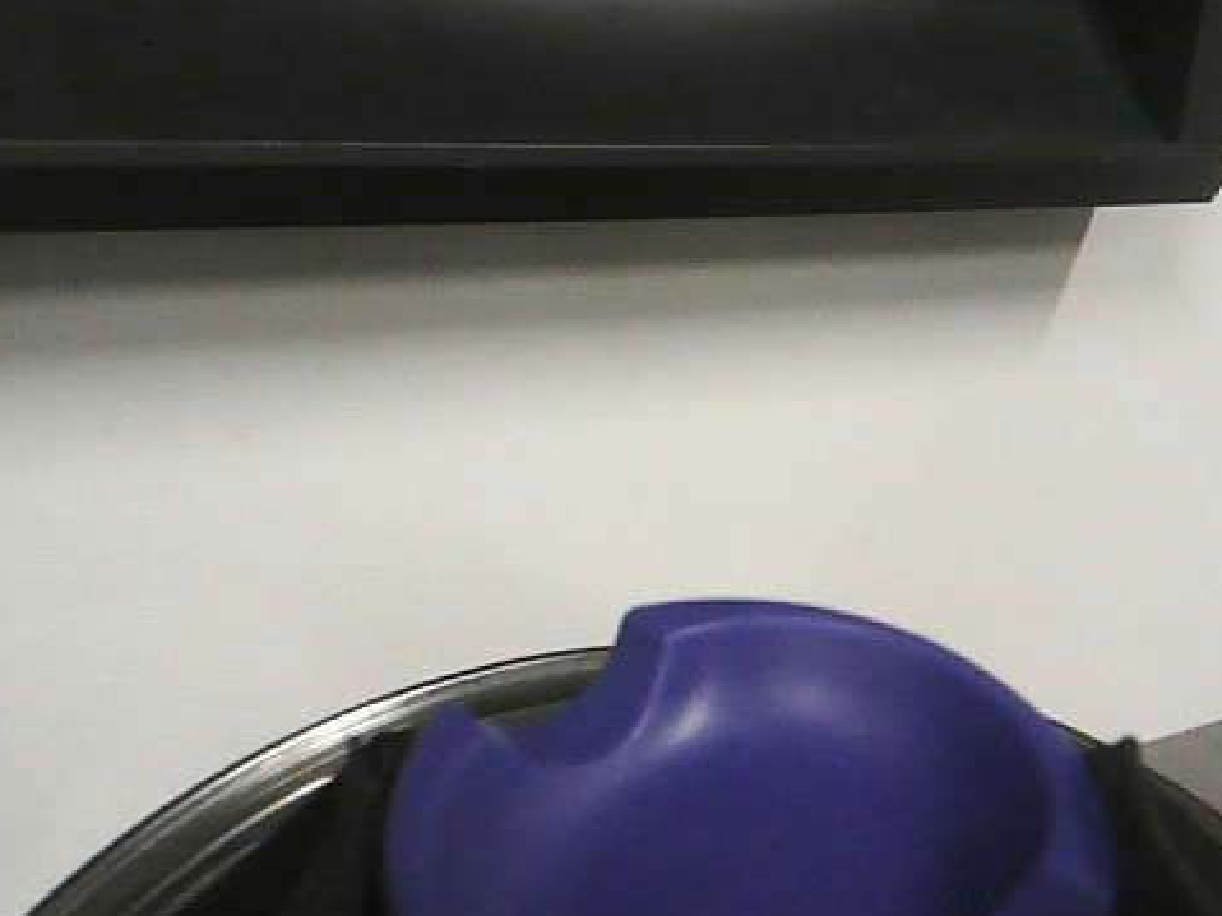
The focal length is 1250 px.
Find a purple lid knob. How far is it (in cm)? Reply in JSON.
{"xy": [776, 886], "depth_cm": 10.1}
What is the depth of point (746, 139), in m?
0.410
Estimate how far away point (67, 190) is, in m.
0.307
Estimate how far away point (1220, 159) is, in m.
0.503
